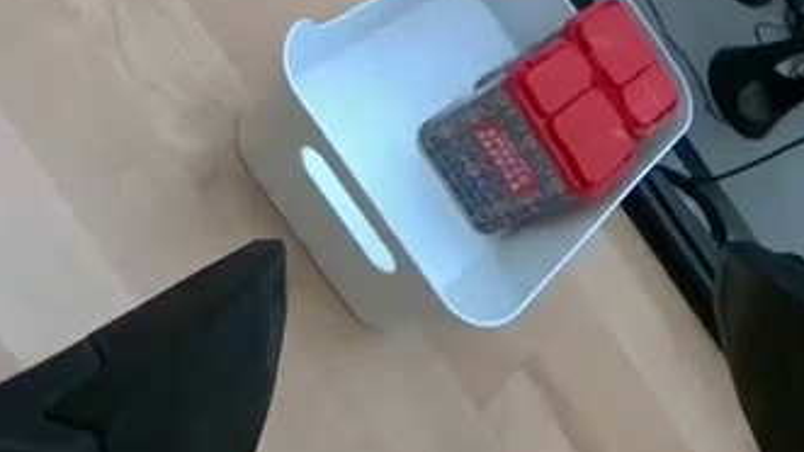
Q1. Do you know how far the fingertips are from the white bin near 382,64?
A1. 30.0 centimetres

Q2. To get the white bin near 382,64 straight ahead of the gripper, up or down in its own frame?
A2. down

